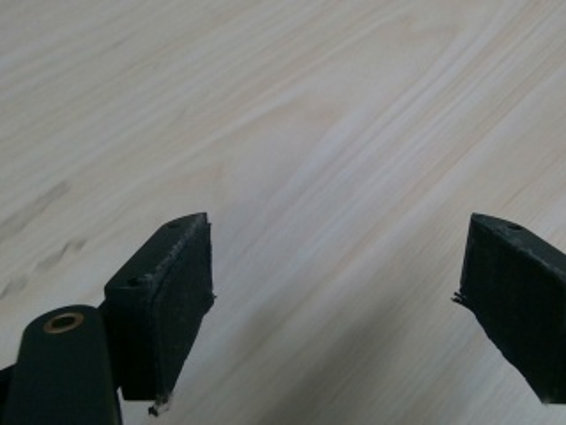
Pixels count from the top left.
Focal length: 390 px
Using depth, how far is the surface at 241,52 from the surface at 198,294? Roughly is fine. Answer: 0.13 m
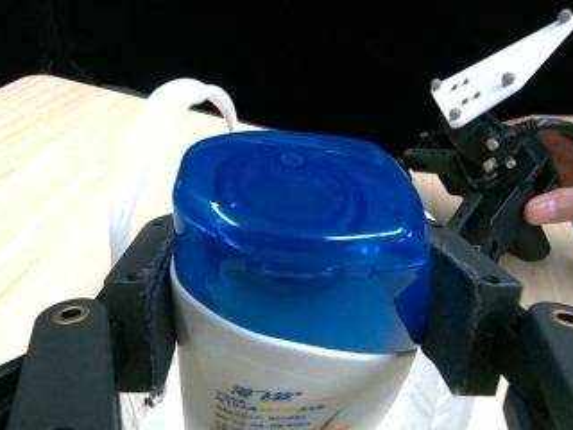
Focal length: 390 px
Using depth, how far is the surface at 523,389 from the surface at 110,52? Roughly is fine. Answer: 1.39 m
